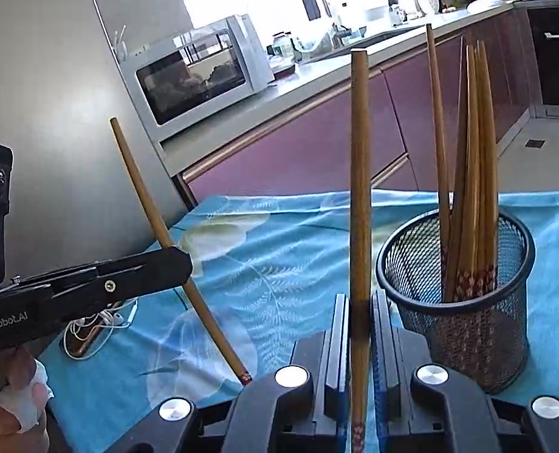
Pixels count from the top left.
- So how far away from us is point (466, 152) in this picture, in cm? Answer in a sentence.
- The camera is 20.3 cm from point (466, 152).
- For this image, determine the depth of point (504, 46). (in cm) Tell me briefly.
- Roughly 161.9 cm.
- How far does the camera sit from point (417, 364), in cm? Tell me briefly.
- Around 8.3 cm.
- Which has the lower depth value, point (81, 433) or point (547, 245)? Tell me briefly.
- Point (547, 245), it seems.
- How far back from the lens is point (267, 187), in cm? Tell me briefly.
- Close to 93.1 cm.
